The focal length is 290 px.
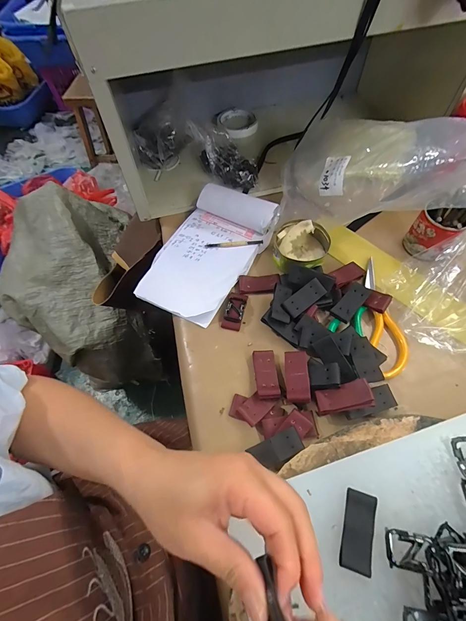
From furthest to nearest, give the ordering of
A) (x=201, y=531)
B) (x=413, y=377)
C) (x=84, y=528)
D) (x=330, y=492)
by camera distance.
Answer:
(x=413, y=377)
(x=330, y=492)
(x=84, y=528)
(x=201, y=531)

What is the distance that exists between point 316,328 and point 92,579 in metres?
0.33

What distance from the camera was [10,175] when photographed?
1.29m

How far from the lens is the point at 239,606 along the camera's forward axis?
25.6 cm

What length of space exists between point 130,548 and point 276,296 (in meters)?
0.33

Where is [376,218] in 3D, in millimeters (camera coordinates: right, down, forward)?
(240, -154, 488)

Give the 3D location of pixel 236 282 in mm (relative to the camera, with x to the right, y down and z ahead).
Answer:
(5, -42, 440)

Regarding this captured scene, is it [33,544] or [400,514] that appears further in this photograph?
[400,514]

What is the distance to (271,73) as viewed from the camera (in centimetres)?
60.1

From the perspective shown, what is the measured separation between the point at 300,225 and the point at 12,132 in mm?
1602

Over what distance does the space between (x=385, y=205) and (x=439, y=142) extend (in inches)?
4.04

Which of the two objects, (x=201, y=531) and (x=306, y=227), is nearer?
(x=201, y=531)

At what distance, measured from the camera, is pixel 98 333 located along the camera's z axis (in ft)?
2.45

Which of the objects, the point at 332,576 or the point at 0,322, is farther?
the point at 0,322

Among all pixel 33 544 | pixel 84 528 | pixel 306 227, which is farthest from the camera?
pixel 306 227

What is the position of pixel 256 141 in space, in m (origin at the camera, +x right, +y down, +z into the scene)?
(0.050, -0.361, 0.622)

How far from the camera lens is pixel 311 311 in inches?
15.56

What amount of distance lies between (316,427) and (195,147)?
540mm

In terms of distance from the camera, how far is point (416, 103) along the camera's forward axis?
668 mm

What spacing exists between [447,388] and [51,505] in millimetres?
430

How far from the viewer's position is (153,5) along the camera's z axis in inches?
10.77

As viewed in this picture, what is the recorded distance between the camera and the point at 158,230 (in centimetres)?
52.4

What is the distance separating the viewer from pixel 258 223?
0.47 m
